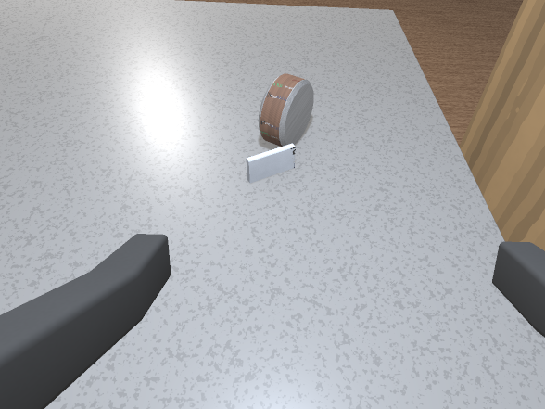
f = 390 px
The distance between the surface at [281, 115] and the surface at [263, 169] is 0.063 m.
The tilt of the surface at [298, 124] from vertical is 0°.
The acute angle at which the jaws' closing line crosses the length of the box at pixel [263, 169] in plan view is 31°.
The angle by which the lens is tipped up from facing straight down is 43°.
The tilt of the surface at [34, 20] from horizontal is 0°.
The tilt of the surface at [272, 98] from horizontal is 42°.
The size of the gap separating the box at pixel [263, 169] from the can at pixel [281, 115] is 0.012 m.
